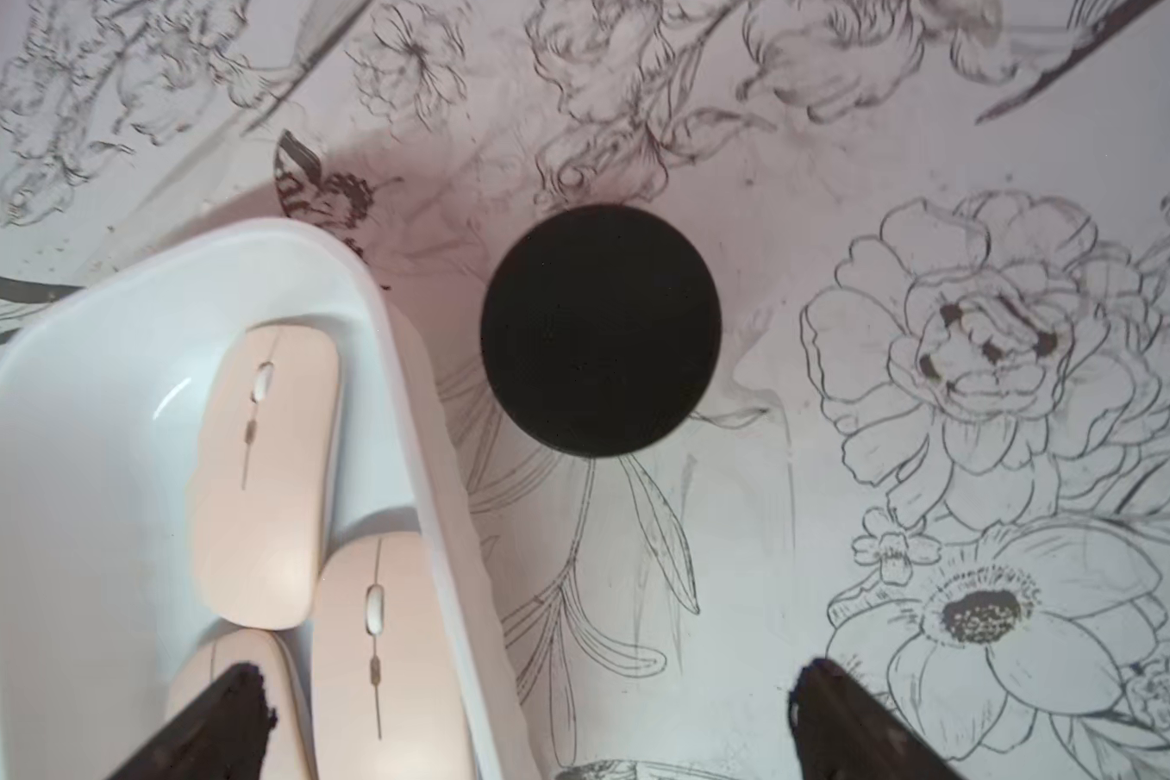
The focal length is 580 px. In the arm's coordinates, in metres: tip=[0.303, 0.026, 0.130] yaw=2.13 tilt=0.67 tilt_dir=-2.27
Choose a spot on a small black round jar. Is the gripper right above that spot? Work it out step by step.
Small black round jar: pixel (599, 330)
Going straight down, the gripper lands at: (610, 575)
Error right in the image ≈ 0.005 m
Error up in the image ≈ 0.071 m
Image right, in the arm's axes = (cos(yaw), sin(yaw)) = (cos(2.13), sin(2.13)) = (-0.531, 0.848)
Image up, in the arm's axes = (-sin(yaw), cos(yaw)) = (-0.848, -0.531)
Move = error right × image right + error up × image up = 0.005 × (-0.531, 0.848) + 0.071 × (-0.848, -0.531) = (-0.063, -0.033) m
Target = tip + move = (0.303, 0.026) + (-0.063, -0.033) = (0.240, -0.007) m
Distance to move = √((-0.063)² + (-0.033)²) = 0.071 m
Lined up (within 0.02 m)? 0.071 ≥ 0.02, so no
